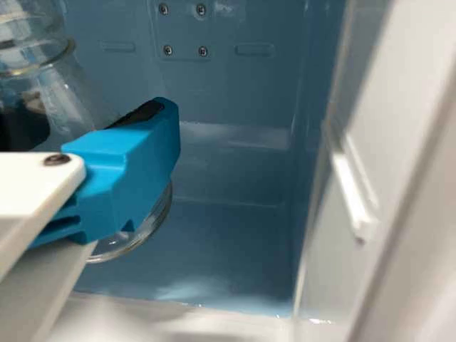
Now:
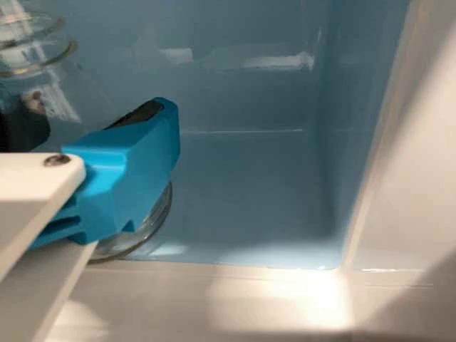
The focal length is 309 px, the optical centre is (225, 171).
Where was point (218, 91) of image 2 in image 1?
[214, 168]
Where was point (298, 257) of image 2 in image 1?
[260, 306]
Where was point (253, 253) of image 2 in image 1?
[227, 300]
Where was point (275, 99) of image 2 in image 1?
[257, 178]
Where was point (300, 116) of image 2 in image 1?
[275, 192]
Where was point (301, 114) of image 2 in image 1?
[276, 191]
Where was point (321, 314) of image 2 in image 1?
out of view
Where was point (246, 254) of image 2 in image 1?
[222, 300]
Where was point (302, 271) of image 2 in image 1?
[261, 317]
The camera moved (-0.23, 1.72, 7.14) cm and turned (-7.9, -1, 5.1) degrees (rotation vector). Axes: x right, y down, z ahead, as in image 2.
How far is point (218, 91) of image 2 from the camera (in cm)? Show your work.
Match in image 1: (214, 168)
Lens distortion: small
Without the rotation = (214, 168) rotated by (7.9, 1, -5.1) degrees = (217, 126)
Disparity in y = 126 - 91 = 35 px
Pixels from centre = 126 - 171 = -45 px
Depth = (focal length * move down - pixels from centre * move ahead) / disparity = (309 * 1.72 - (-45) * 7.14) / 35 = (531.48 - (-321.3)) / 35 = 852.78 / 35 = 24.4 cm
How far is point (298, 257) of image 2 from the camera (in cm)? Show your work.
Match in image 1: (260, 306)
Lens distortion: small
Without the rotation = (260, 306) rotated by (7.9, 1, -5.1) degrees = (273, 255)
Disparity in x = 273 - 298 = -25 px
Pixels from centre = 273 - 225 = 48 px
Depth = (focal length * move right - pixels from centre * move ahead) / disparity = (309 * (-0.23) - 48 * 7.14) / (-25) = (-71.07 - 342.72) / (-25) = -413.79 / (-25) = 16.6 cm
